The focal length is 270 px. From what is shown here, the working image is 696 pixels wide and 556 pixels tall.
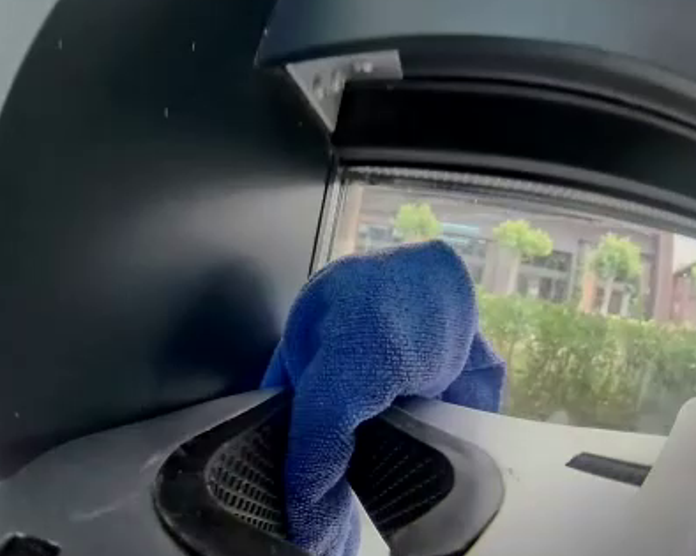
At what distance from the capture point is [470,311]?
9.4cm

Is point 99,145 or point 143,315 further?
point 143,315

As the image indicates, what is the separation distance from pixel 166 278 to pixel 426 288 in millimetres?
80

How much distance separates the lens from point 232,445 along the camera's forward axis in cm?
6.1

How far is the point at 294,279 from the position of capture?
12.6 cm

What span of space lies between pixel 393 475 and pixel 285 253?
93mm

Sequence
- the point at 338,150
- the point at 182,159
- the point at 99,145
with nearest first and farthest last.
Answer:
1. the point at 99,145
2. the point at 182,159
3. the point at 338,150

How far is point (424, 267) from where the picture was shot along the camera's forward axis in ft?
0.29

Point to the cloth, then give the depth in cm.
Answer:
[371, 353], 7.9 cm

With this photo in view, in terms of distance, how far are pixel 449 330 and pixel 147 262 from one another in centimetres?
9.5

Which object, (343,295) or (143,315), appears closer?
(143,315)

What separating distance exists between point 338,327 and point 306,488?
0.183ft

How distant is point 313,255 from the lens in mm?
135

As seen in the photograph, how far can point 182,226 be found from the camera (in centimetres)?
6.6

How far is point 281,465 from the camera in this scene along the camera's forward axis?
8.5 centimetres

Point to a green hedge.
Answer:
(592, 353)

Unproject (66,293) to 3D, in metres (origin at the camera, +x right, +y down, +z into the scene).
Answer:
(-0.062, 0.005, 0.041)

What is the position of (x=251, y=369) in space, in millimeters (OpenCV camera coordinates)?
(-43, 43, 114)

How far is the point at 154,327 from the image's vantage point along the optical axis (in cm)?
6.6
